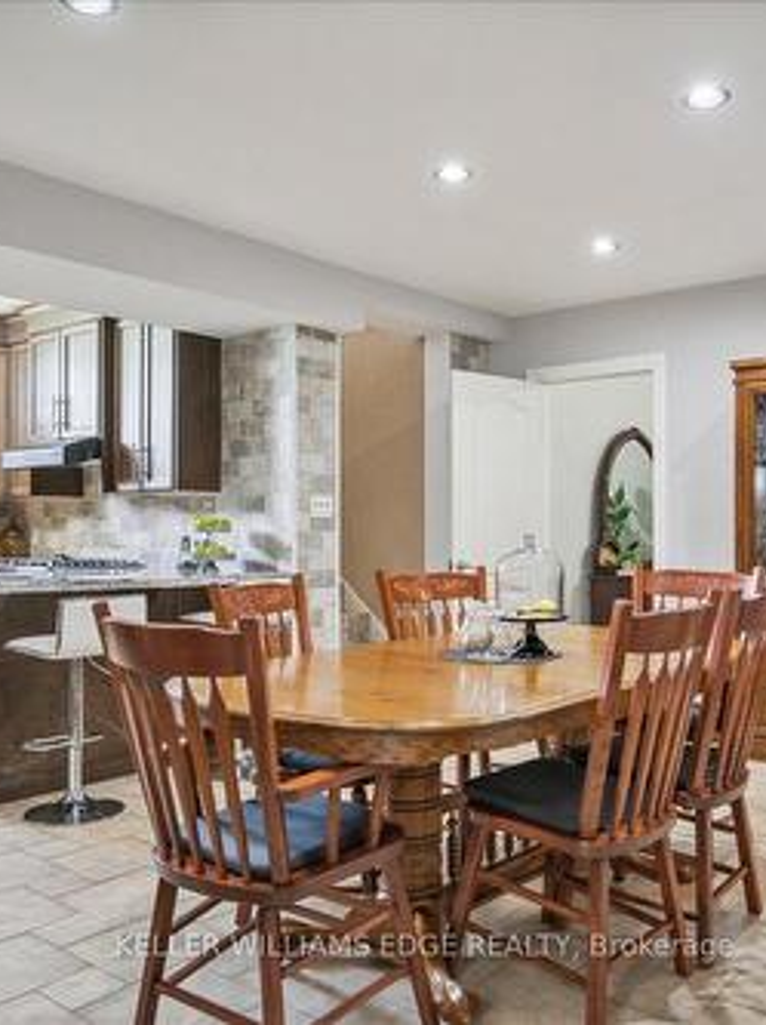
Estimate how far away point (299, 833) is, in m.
2.036
